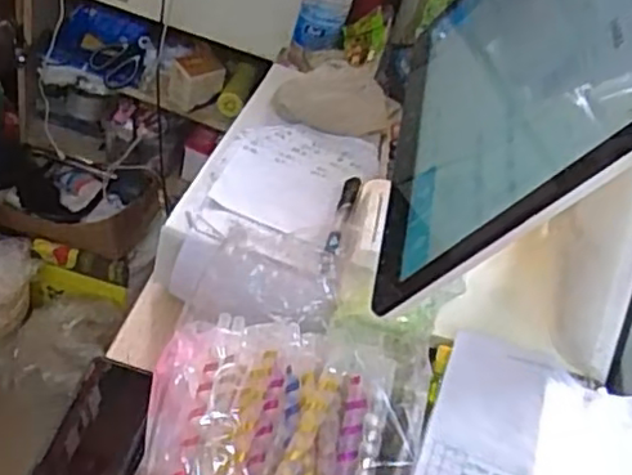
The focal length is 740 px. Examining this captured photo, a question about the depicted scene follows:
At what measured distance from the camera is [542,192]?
1.376 ft

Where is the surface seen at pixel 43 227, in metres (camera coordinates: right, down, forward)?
(-0.530, -0.017, 1.364)

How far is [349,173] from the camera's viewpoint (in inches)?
31.85

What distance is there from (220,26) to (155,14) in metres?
0.12

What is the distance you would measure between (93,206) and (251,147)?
0.69 meters

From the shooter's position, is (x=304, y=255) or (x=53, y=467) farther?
(x=304, y=255)

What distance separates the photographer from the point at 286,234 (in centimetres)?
69.3

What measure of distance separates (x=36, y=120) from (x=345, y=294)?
1.08 metres

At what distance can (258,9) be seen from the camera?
111.1 centimetres

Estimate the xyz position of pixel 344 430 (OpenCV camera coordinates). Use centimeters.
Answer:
(1.6, 13.8, 56.1)

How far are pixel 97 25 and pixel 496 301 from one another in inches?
37.94

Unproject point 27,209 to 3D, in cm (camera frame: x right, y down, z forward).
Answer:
(-56.5, -5.3, 136.9)

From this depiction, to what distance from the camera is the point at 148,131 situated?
1.41 m

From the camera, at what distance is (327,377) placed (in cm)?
56.7

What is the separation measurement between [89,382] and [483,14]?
18.95 inches

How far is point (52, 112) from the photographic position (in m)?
1.48

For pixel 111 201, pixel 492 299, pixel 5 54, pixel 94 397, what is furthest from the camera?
pixel 5 54

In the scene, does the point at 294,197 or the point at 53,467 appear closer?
the point at 53,467

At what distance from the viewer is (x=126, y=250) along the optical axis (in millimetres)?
1411

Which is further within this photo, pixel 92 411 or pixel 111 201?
pixel 111 201

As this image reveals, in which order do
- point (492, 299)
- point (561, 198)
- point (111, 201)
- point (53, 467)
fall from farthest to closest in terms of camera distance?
point (111, 201)
point (492, 299)
point (53, 467)
point (561, 198)

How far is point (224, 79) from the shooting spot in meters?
1.30

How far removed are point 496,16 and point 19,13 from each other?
94.7cm
